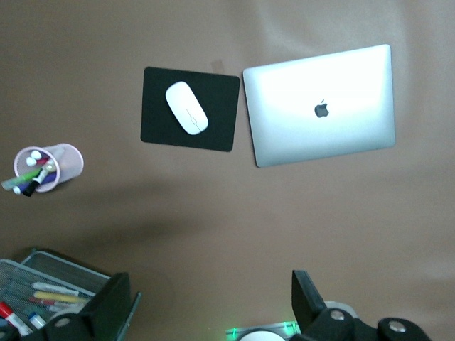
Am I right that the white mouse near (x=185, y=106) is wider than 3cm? Yes.
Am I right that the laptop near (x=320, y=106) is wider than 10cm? Yes.
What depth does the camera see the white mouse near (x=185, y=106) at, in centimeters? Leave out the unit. 57.6
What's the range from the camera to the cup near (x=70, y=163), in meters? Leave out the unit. 0.593
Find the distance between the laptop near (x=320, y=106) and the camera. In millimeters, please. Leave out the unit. 583
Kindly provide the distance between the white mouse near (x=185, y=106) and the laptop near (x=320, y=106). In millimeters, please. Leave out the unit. 284
